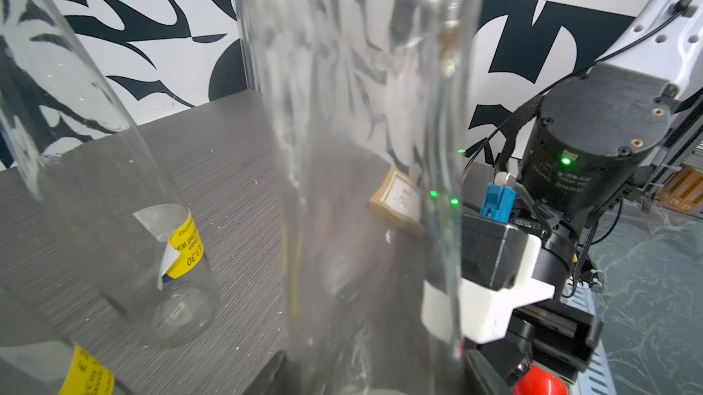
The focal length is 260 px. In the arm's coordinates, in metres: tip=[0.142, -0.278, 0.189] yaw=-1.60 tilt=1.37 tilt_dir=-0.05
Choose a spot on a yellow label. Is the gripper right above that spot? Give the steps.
Yellow label: at (88, 384)
Where the gripper would land: below the image
Gap right in the image ≈ -0.145 m
Gap up in the image ≈ 0.016 m
Image right, in the arm's axes = (cos(yaw), sin(yaw)) = (cos(-1.60), sin(-1.60)) = (-0.029, -1.000)
Image up, in the arm's axes = (-sin(yaw), cos(yaw)) = (1.000, -0.029)
Move = gap right * image right + gap up * image up = -0.145 * (-0.029, -1.000) + 0.016 * (1.000, -0.029) = (0.020, 0.145) m
Goal = tip + move = (0.142, -0.278) + (0.020, 0.145) = (0.162, -0.133) m
Length of the move = sqrt(0.020^2 + 0.145^2) = 0.146 m
Lined up (within 0.02 m)? 0.146 >= 0.02, so no
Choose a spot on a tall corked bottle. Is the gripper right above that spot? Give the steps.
Tall corked bottle: at (117, 216)
Where the gripper would land: below the image
Gap right in the image ≈ -0.163 m
Gap up in the image ≈ 0.090 m
Image right, in the arm's axes = (cos(yaw), sin(yaw)) = (cos(-1.60), sin(-1.60)) = (-0.029, -1.000)
Image up, in the arm's axes = (-sin(yaw), cos(yaw)) = (1.000, -0.029)
Move = gap right * image right + gap up * image up = -0.163 * (-0.029, -1.000) + 0.090 * (1.000, -0.029) = (0.095, 0.160) m
Goal = tip + move = (0.142, -0.278) + (0.095, 0.160) = (0.237, -0.118) m
Length of the move = sqrt(0.095^2 + 0.160^2) = 0.186 m
Lined up (within 0.02 m)? 0.186 >= 0.02, so no
